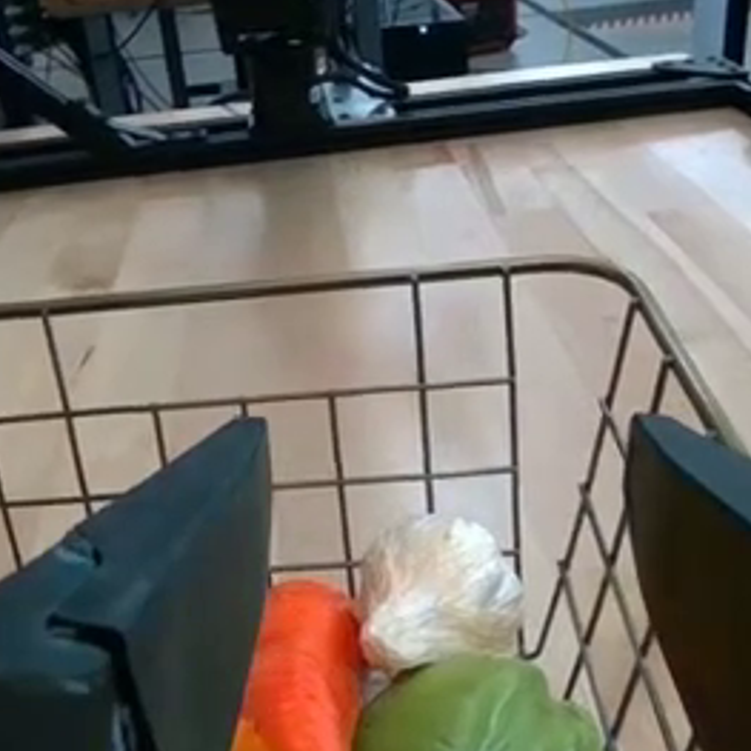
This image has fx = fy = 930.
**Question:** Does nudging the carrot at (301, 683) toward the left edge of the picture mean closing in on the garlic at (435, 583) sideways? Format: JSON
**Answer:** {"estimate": "no"}

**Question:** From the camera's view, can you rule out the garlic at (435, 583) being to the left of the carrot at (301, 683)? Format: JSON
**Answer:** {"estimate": "yes"}

